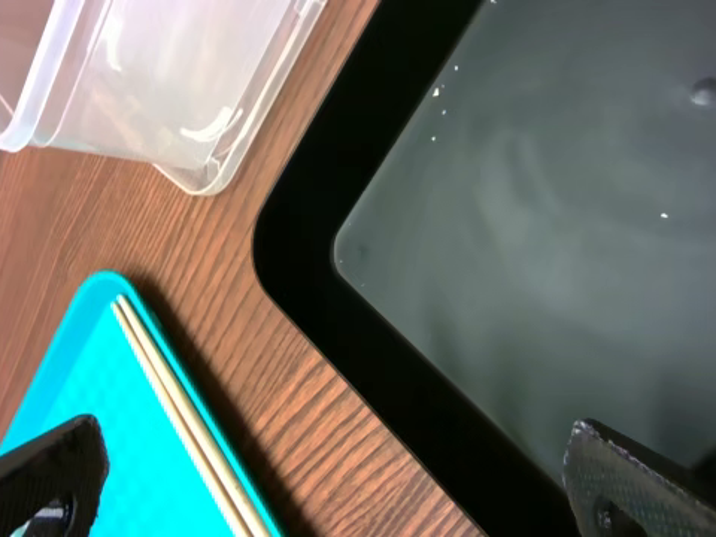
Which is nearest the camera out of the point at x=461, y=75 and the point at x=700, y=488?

the point at x=700, y=488

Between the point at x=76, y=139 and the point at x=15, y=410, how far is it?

approximately 30.8 cm

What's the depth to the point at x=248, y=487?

approximately 22.9 cm

